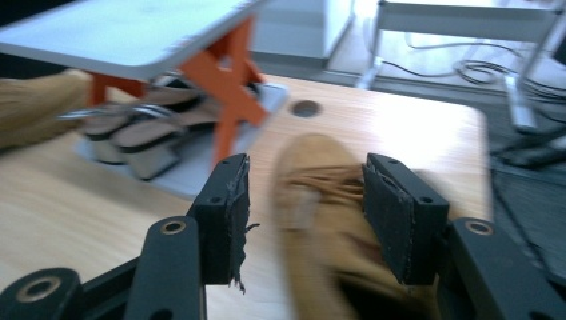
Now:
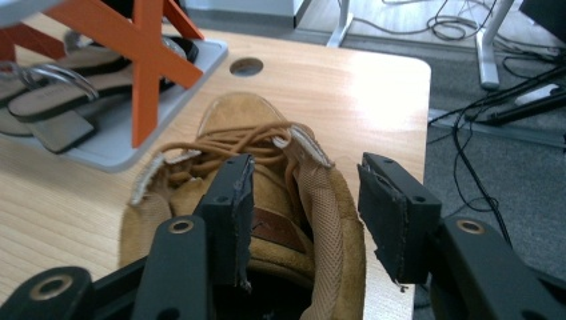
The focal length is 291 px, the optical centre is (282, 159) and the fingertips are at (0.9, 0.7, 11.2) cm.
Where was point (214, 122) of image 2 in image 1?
[298, 160]
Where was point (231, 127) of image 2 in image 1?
[317, 165]
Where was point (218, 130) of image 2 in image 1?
[305, 167]
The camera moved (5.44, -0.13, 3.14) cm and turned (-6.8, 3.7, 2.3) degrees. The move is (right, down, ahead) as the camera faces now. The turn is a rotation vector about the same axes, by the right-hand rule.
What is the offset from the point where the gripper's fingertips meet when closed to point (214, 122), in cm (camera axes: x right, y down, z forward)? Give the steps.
Same point in image 1: (298, 160)
Lens distortion: small
Corrected for the turn = (298, 160) rotated by (6.8, -3.7, -2.3) degrees = (279, 125)
Shift in x = 279 - 214 = 65 px
Pixels from centre = 279 - 282 = -3 px
Depth = (focal length · move right - pixels from centre · move ahead) / shift = (291 · 5.44 - (-3) · 3.14) / 65 = (1583.04 - (-9.42)) / 65 = 1592.46 / 65 = 24.5 cm
Right of the camera = (x - centre x) · depth / focal length = (214 - 282) · 24.5 / 291 = -5.7 cm
Down from the camera = (y - centre y) · depth / focal length = (122 - 159) · 24.5 / 291 = -3.1 cm
From the fingertips = (right, down, depth) - fingertips = (-5.7, -3.1, 24.5) - (0.9, 0.7, 11.2) = (-6.6, -3.8, 13.3) cm
Would the fingertips close on that exact spot? no
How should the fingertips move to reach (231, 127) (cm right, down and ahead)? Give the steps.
Same point in image 1: (317, 165)
Lens distortion: small
Corrected for the turn = (317, 165) rotated by (6.8, -3.7, -2.3) degrees = (298, 129)
Shift in x = 298 - 231 = 67 px
Pixels from centre = 298 - 282 = 16 px
Depth = (focal length · move right - pixels from centre · move ahead) / shift = (291 · 5.44 - 16 · 3.14) / 67 = (1583.04 - 50.24) / 67 = 1532.8 / 67 = 22.9 cm
Right of the camera = (x - centre x) · depth / focal length = (231 - 282) · 22.9 / 291 = -4.0 cm
Down from the camera = (y - centre y) · depth / focal length = (127 - 159) · 22.9 / 291 = -2.5 cm
From the fingertips = (right, down, depth) - fingertips = (-4.0, -2.5, 22.9) - (0.9, 0.7, 11.2) = (-4.9, -3.2, 11.7) cm
Would the fingertips close on that exact spot? no
